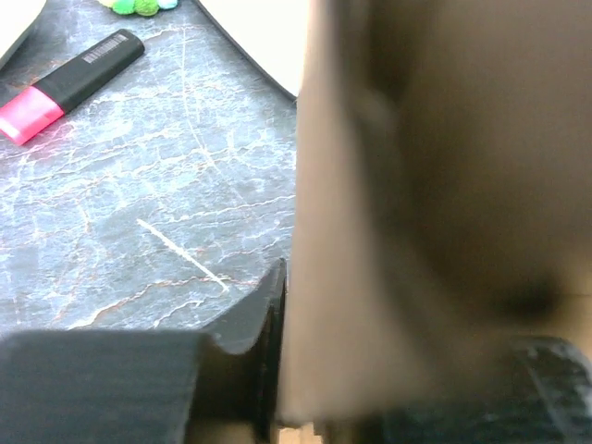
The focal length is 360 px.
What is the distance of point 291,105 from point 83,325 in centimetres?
17.7

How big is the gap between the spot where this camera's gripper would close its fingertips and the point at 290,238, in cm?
5.7

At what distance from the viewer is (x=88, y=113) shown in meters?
0.234

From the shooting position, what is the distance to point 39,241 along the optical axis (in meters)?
0.198

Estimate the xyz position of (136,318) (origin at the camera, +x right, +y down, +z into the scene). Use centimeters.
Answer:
(-8.4, 4.8, 18.3)

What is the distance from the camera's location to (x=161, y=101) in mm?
240

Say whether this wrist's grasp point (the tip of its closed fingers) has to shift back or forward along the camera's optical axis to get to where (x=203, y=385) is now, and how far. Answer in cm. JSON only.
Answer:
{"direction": "back", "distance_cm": 10.9}

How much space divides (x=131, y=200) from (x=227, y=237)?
0.061 meters

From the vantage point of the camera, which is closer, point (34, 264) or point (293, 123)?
point (34, 264)

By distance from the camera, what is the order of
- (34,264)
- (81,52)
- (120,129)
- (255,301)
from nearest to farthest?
(255,301) → (34,264) → (120,129) → (81,52)

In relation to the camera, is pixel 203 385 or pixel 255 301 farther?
pixel 255 301

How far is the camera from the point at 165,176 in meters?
0.217

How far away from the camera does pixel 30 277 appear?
0.190 metres

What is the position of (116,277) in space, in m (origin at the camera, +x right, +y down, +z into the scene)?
(-0.098, 0.029, 0.192)

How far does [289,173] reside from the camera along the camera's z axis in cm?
22.1

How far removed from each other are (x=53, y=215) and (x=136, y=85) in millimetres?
103

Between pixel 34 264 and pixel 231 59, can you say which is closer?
pixel 34 264

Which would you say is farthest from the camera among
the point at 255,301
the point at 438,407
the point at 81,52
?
the point at 81,52

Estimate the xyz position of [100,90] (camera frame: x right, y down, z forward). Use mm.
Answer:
(-135, -90, 242)

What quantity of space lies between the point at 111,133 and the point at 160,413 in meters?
0.238

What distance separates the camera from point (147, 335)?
0.112ft

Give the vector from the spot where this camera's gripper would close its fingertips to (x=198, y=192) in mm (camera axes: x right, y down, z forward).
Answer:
(-59, -37, 65)

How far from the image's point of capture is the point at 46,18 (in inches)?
10.53

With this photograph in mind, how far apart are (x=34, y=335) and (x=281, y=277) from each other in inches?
3.63

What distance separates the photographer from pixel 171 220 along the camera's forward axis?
0.676 feet

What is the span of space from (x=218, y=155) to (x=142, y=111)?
0.063 metres

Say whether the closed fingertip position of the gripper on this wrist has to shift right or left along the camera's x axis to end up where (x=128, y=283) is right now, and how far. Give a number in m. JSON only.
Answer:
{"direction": "left", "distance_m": 0.090}
